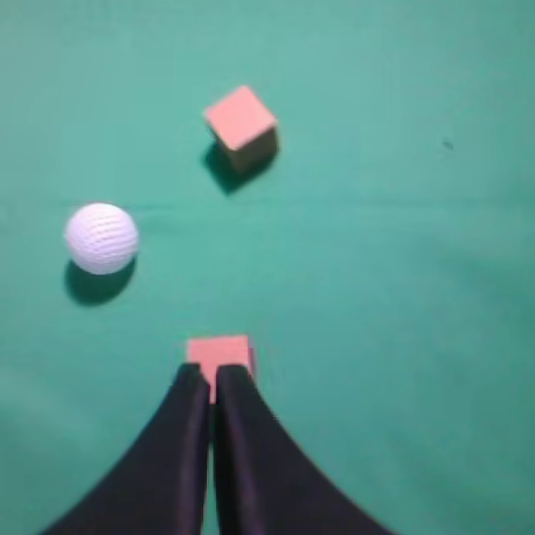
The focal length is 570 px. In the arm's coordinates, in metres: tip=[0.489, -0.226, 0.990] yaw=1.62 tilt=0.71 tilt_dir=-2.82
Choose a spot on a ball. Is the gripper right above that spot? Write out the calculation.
Ball: at (102, 237)
Where the gripper would land: (285, 369)
Gap right in the picture ≈ -0.095 m
Gap up in the picture ≈ 0.072 m
Picture right, in the arm's axes = (cos(yaw), sin(yaw)) = (cos(1.62), sin(1.62)) = (-0.049, 0.999)
Picture up, in the arm's axes = (-sin(yaw), cos(yaw)) = (-0.999, -0.049)
Move = gap right · picture right + gap up · picture up = -0.095 · (-0.049, 0.999) + 0.072 · (-0.999, -0.049) = (-0.067, -0.098) m
Goal = tip + move = (0.489, -0.226) + (-0.067, -0.098) = (0.422, -0.324) m
Length of the move = √((-0.067)² + (-0.098)²) = 0.119 m
Lined up (within 0.02 m)? 0.119 ≥ 0.02, so no
